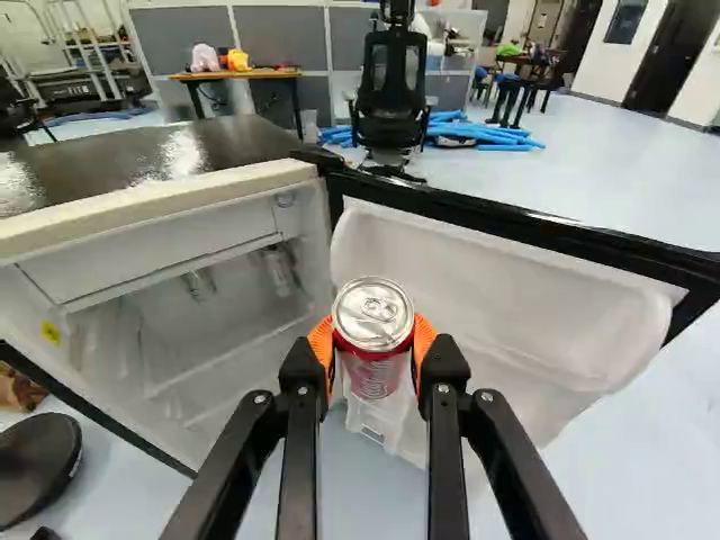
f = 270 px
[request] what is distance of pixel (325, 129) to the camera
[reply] Roughly 10.1 feet
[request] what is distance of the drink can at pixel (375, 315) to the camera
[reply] Roughly 0.6 feet
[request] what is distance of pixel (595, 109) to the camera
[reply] Roughly 17.4 feet
